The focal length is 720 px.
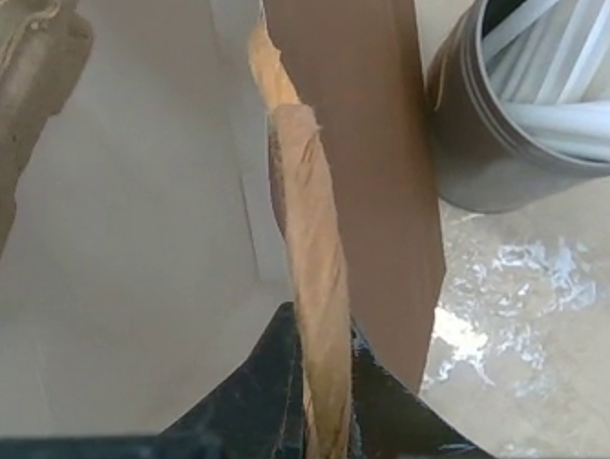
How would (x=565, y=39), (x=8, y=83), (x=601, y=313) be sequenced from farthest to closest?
(x=601, y=313), (x=565, y=39), (x=8, y=83)

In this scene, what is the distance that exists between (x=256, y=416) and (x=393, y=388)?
20 mm

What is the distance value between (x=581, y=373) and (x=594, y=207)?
0.344ft

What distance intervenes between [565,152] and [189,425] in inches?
10.56

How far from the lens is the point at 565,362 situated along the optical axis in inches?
17.35

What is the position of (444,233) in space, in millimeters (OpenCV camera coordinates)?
(87, 2, 443)

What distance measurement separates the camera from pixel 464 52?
1.009 feet

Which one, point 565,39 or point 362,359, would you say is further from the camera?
point 565,39

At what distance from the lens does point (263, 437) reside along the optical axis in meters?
0.080

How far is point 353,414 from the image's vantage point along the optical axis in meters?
0.088

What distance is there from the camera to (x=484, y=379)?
1.434 ft

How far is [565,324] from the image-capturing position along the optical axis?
0.443 metres

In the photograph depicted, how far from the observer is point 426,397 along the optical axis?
43.4 cm

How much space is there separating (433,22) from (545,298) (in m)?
0.187

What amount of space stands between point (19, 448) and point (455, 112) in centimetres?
31.7

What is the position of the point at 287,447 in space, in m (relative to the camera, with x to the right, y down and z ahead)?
(-0.002, 0.023, 0.076)

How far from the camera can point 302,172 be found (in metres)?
0.073

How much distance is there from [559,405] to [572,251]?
0.096 meters

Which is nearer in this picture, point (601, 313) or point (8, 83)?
point (8, 83)

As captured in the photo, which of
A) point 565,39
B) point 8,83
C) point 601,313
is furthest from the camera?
point 601,313

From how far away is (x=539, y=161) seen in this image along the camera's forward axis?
302 mm

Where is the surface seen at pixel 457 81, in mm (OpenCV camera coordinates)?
(68, -66, 319)
